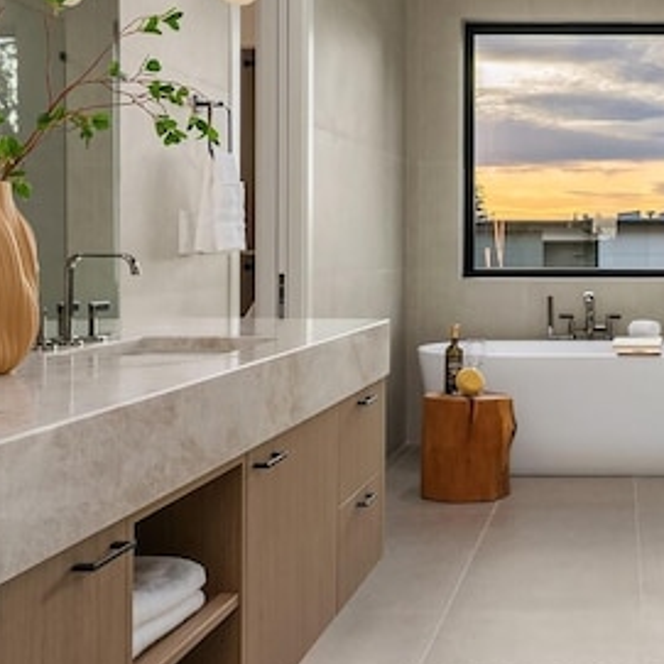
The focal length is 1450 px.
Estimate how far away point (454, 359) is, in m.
6.164
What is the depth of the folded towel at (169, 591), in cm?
243.2
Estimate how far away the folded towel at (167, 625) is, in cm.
235.2
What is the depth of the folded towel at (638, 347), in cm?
662.1
